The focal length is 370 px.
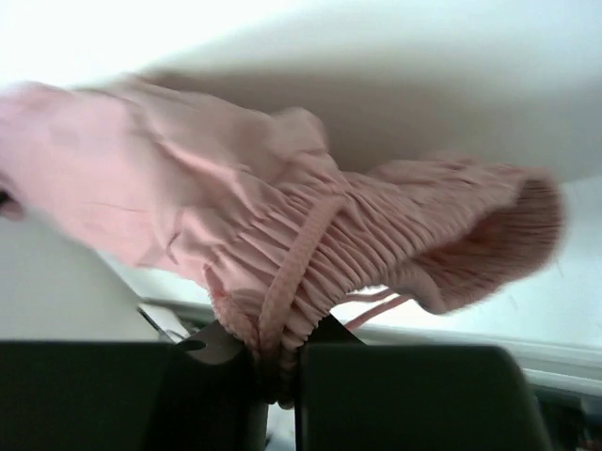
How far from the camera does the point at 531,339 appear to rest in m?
0.299

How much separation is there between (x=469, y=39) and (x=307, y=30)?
95 mm

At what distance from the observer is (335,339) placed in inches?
3.12

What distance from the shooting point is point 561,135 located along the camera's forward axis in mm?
189

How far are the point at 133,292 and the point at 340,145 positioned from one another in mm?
902

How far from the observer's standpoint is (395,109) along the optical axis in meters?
0.228

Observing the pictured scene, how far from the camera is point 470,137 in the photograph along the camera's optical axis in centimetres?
21.5

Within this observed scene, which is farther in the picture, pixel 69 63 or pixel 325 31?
pixel 69 63

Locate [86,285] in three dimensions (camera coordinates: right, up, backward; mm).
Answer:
(-539, -135, -915)

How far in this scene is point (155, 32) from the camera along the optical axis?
11.47 inches

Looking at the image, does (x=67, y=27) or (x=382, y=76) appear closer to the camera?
(x=382, y=76)

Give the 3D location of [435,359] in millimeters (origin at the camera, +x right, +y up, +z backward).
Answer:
(12, -11, -32)

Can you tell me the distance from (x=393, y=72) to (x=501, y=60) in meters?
0.057

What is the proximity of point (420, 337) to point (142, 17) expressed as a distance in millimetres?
385

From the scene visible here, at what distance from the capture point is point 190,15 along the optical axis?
262mm

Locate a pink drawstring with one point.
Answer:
[299, 258]

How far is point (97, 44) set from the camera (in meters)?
0.340

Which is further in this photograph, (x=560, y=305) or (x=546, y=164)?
(x=560, y=305)
